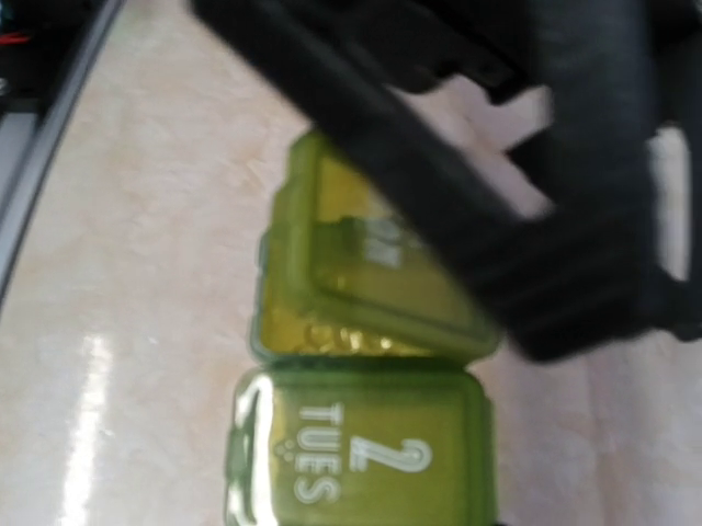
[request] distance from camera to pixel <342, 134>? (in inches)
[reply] ~2.8 inches
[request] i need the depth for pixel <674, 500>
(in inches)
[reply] ~9.2 inches
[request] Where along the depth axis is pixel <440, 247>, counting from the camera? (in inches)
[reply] ~2.6 inches
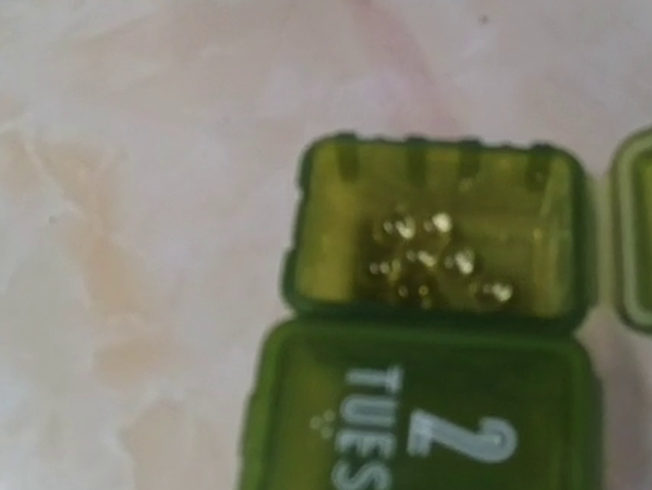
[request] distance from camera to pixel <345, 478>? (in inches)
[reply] ~3.2 inches
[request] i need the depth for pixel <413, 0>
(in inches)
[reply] ~5.8 inches
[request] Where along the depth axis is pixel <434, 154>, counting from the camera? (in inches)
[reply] ~4.2 inches
